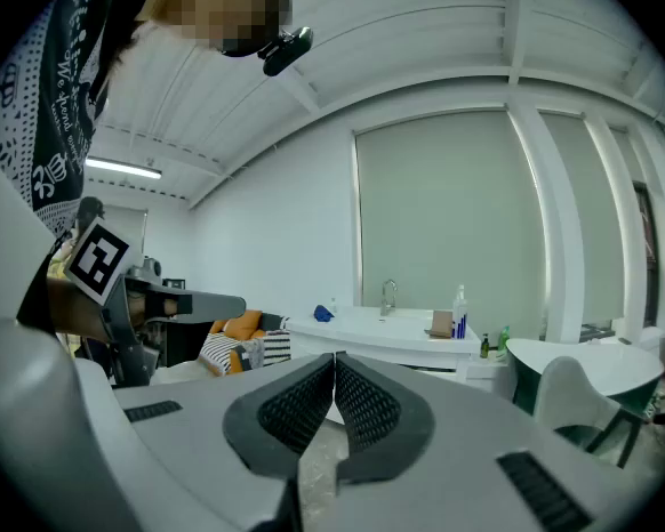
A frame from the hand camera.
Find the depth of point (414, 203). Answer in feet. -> about 4.3 feet
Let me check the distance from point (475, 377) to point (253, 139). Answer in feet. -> about 11.2 feet
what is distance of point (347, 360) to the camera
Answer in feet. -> about 0.3 feet
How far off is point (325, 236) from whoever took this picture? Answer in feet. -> about 4.9 feet
